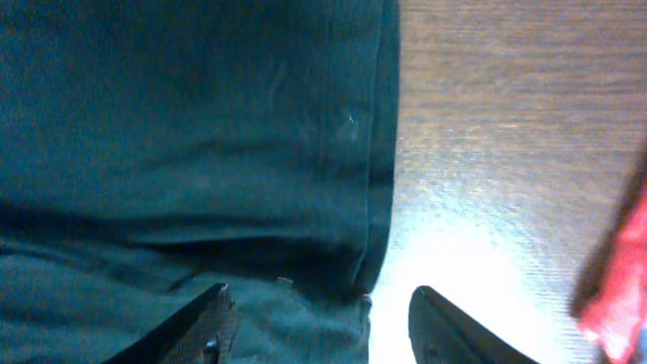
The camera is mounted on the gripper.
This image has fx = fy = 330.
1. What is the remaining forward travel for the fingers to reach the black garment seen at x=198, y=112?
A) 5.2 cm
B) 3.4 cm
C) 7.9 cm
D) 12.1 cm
C)
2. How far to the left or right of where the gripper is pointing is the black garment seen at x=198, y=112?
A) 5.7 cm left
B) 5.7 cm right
A)
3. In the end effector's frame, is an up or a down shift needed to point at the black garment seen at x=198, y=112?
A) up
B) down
A)
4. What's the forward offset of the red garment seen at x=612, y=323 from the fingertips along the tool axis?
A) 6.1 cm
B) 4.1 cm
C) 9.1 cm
B)
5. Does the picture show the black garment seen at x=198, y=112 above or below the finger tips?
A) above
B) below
A)
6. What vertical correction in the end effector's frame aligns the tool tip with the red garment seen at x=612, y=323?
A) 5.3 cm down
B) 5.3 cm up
A)
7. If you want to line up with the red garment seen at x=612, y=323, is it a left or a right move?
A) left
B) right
B)
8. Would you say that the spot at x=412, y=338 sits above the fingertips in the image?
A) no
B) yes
A)
